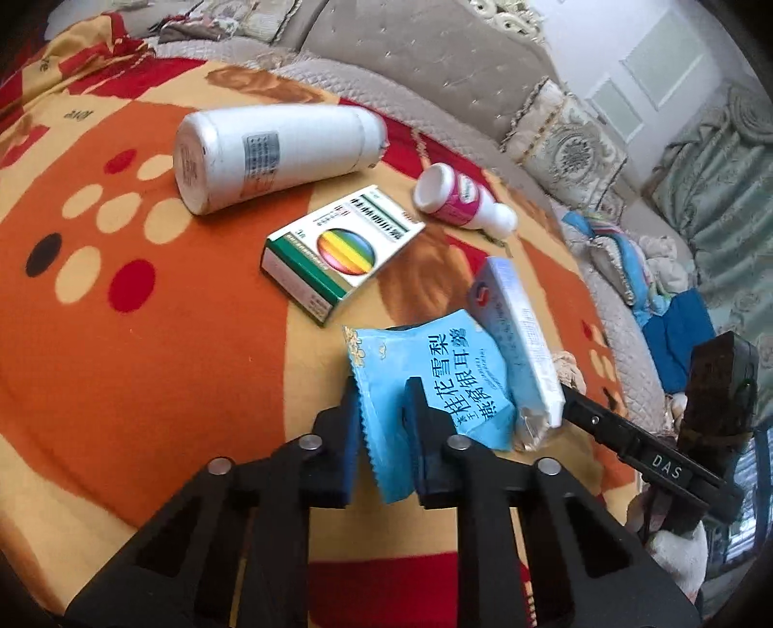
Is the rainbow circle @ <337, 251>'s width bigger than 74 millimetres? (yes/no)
no
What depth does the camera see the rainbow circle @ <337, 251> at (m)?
0.151 metres
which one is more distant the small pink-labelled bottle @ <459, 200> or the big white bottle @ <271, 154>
the small pink-labelled bottle
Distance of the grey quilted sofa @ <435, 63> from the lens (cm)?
98.8 centimetres
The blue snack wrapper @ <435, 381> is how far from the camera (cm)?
13.3 centimetres
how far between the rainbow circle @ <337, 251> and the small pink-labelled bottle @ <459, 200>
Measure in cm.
14.4 centimetres
